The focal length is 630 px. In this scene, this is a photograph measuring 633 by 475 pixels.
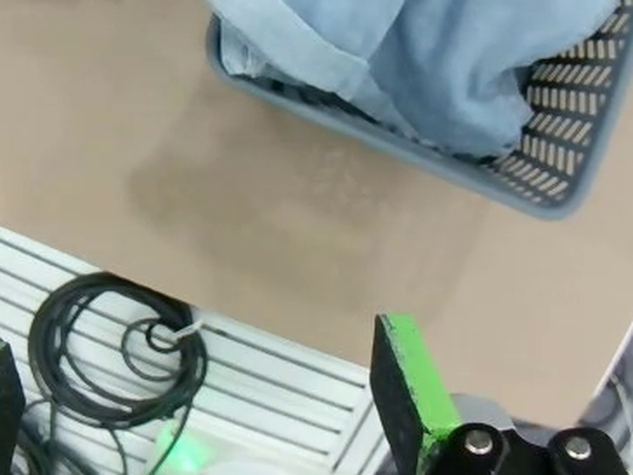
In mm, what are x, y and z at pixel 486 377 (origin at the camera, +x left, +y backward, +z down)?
(-141, -499, 115)

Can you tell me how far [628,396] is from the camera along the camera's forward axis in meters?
1.56

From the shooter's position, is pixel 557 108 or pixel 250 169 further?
pixel 250 169

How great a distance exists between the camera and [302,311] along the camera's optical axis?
0.47 m

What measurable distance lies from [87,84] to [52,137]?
0.05 meters

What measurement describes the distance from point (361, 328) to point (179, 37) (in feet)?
0.82

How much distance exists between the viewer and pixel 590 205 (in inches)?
18.45

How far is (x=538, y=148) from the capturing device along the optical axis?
0.39m

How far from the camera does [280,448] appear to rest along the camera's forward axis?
25.85 inches

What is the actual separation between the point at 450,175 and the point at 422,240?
0.14 meters

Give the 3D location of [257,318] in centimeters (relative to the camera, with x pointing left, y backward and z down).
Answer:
(4.3, -46.6, 6.0)

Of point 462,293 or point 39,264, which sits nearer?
point 462,293

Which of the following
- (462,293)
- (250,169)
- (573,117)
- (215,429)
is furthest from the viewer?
(215,429)

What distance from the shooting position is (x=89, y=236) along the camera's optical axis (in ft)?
1.44

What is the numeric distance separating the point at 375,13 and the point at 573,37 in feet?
0.41

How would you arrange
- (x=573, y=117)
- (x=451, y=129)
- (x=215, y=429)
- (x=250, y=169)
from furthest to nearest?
(x=215, y=429) → (x=250, y=169) → (x=451, y=129) → (x=573, y=117)

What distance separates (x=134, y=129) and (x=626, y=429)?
1628mm

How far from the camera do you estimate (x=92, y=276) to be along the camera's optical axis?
58.6cm

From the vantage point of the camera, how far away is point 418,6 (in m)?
0.34

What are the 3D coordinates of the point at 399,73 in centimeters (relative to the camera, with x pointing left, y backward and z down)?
(-5.2, -36.9, -9.7)

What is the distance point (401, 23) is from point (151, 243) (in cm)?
23.3

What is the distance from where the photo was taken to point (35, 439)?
2.026 ft

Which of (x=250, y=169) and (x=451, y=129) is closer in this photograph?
(x=451, y=129)
